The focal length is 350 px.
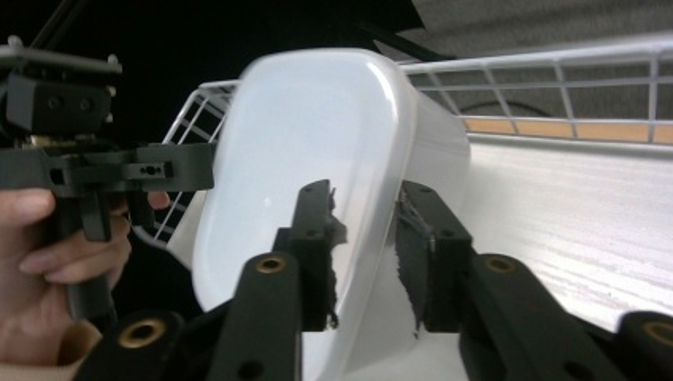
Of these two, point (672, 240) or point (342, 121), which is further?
point (672, 240)

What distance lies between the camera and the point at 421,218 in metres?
0.084

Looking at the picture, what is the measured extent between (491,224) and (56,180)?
12.66 inches

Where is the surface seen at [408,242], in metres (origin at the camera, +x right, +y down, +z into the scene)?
(0.019, 0.014, 0.090)

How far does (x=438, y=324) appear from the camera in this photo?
0.258 feet

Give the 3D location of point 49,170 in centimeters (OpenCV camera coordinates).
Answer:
(-13.9, -0.9, 16.6)

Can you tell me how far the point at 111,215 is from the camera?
0.676 feet

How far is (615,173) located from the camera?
27.1cm

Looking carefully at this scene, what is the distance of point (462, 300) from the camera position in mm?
74

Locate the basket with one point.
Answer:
[556, 72]

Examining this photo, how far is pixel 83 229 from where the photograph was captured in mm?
202

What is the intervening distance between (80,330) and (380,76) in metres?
0.262

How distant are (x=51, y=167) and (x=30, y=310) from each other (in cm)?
10.5

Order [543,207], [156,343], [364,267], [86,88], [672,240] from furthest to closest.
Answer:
[543,207] → [672,240] → [86,88] → [364,267] → [156,343]

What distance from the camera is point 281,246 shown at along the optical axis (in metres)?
0.082

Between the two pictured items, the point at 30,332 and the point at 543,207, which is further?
the point at 543,207

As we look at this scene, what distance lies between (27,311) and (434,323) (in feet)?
0.820

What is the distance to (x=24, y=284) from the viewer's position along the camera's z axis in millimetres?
198
